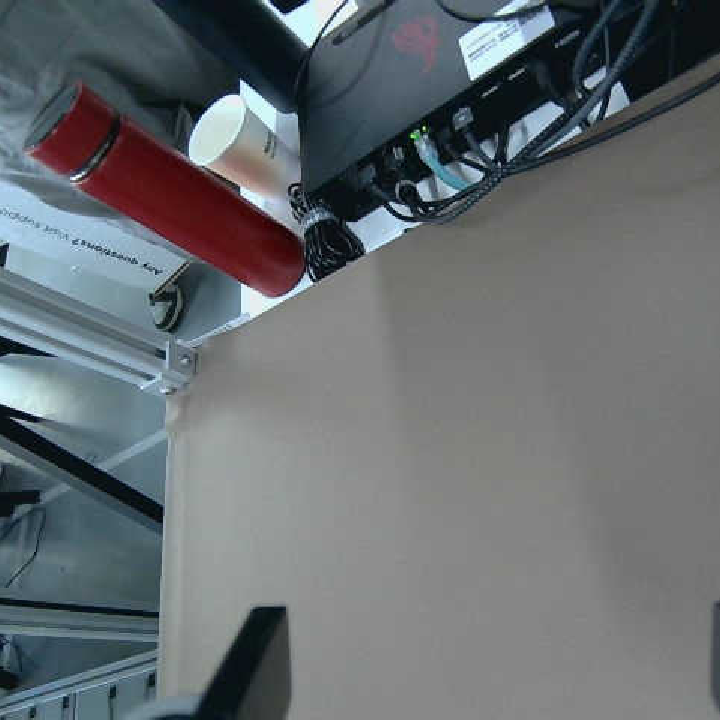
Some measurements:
**Moving rightward in the image from the red bottle at (93, 146), is the gripper heading toward or away from the paper cup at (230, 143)?**
toward

**Someone sees this photo reflected in a mirror. Which half, right or left, should they look at to find the paper cup?**
right

